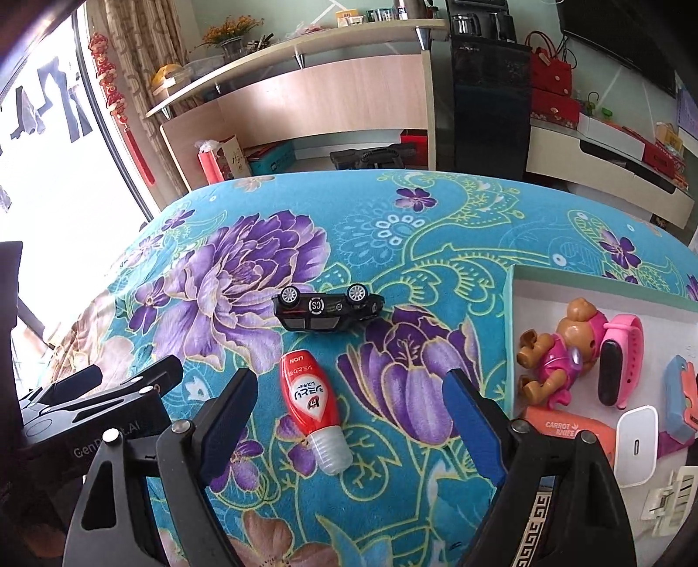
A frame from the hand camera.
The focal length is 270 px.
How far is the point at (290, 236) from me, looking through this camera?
Approx. 26.2 cm.

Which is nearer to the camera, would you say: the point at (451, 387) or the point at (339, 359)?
The point at (451, 387).

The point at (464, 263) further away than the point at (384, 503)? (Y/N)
Y.

